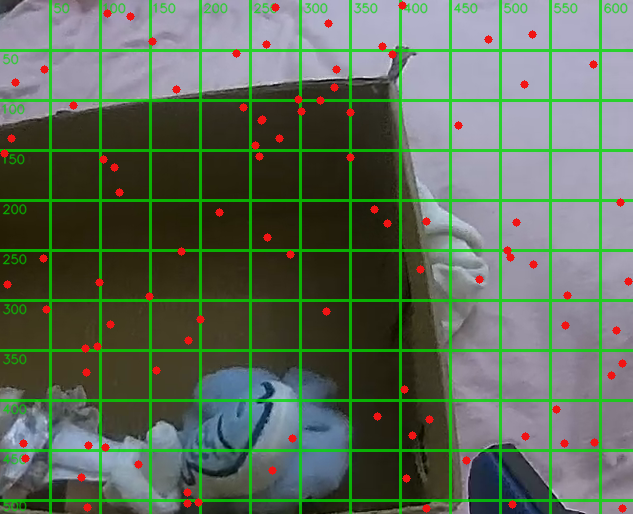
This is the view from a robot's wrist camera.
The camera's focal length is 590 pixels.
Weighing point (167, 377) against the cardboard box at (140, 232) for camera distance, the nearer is point (167, 377).
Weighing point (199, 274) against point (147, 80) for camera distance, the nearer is point (199, 274).
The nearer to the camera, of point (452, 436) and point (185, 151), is point (452, 436).
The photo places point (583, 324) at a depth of 33 cm.
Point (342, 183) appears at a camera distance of 32 cm.
